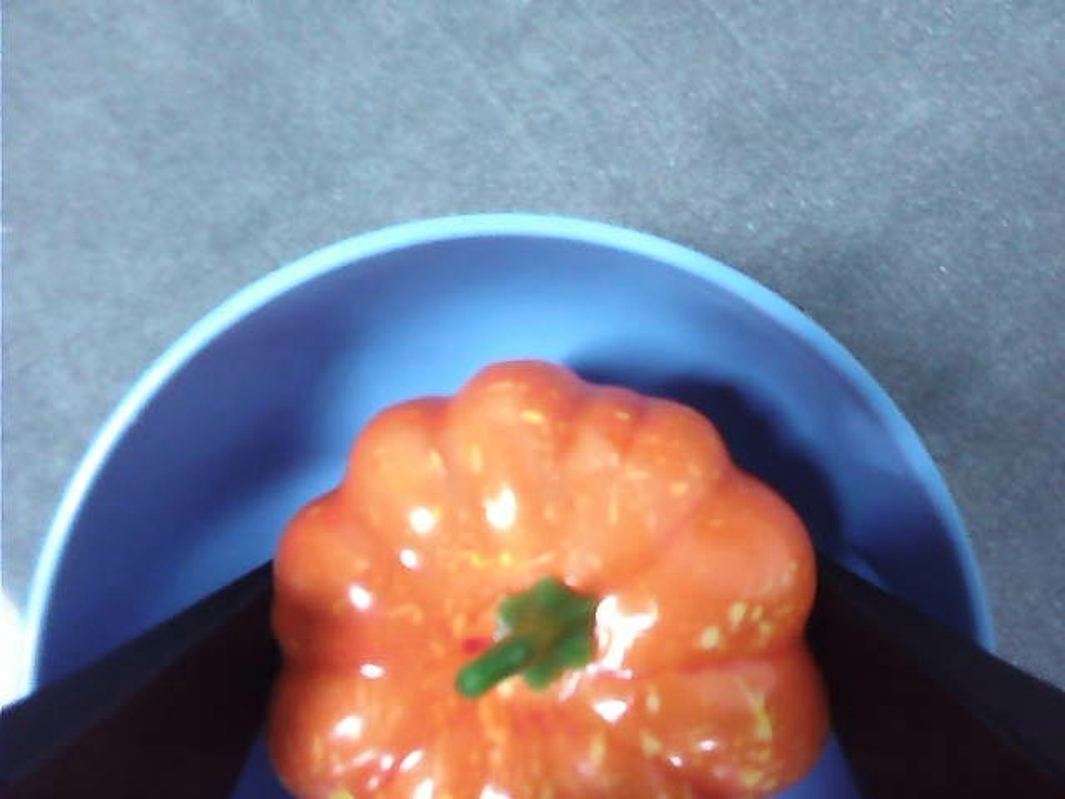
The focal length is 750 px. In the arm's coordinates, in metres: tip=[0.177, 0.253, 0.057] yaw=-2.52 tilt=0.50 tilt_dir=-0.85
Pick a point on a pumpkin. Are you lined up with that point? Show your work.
Pumpkin: at (548, 626)
Spot straight below the gripper: (551, 577)
Gap right in the image ≈ 0.001 m
Gap up in the image ≈ -0.002 m
Image right, in the arm's axes = (cos(yaw), sin(yaw)) = (cos(-2.52), sin(-2.52)) = (-0.813, -0.582)
Image up, in the arm's axes = (-sin(yaw), cos(yaw)) = (0.582, -0.813)
Move = gap right * image right + gap up * image up = 0.001 * (-0.813, -0.582) + (-0.002) * (0.582, -0.813) = (-0.002, 0.001) m
New position = tip + move = (0.177, 0.253) + (-0.002, 0.001) = (0.175, 0.254) m
Distance to move = sqrt((-0.002)^2 + 0.001^2) = 0.002 m
Lined up (within 0.02 m)? 0.002 < 0.02, so yes
